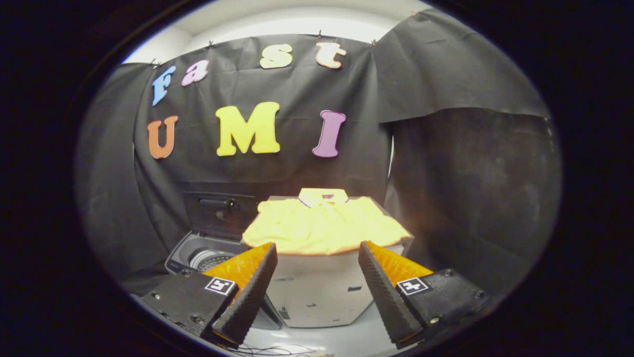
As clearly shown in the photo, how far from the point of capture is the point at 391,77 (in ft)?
2.06

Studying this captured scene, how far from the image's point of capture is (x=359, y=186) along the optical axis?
35.52 inches

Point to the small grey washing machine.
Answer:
(206, 257)

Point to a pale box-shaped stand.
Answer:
(321, 288)

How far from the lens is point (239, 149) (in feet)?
2.64

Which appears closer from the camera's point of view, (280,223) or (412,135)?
(280,223)

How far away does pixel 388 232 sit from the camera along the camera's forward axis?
30.3cm

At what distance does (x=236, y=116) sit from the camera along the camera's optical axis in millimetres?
751

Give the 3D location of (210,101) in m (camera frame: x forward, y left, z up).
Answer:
(0.703, 0.630, 0.522)

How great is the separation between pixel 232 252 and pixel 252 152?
585mm

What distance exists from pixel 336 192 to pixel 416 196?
397 millimetres

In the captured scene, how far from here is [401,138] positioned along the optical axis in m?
0.73

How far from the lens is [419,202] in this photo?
2.012 feet

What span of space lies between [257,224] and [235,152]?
2.077 ft

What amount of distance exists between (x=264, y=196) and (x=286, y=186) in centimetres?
14.7

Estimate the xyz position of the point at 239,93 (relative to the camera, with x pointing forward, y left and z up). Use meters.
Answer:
(0.721, 0.435, 0.543)

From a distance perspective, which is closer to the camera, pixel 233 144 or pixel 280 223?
pixel 280 223

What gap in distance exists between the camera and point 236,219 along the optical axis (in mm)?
561
